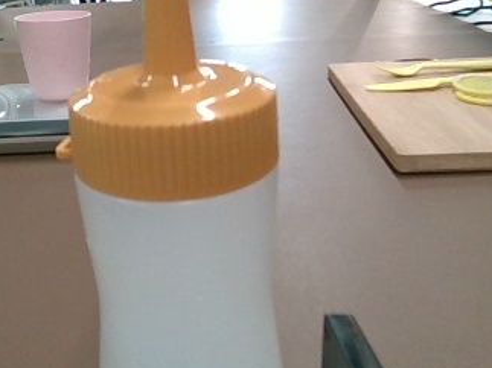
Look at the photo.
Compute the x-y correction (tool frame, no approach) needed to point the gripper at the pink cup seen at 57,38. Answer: left 11.7 centimetres; up 8.2 centimetres
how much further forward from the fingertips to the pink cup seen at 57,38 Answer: 41.7 centimetres
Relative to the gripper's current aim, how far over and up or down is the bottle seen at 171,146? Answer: right 0.6 centimetres; up 5.6 centimetres
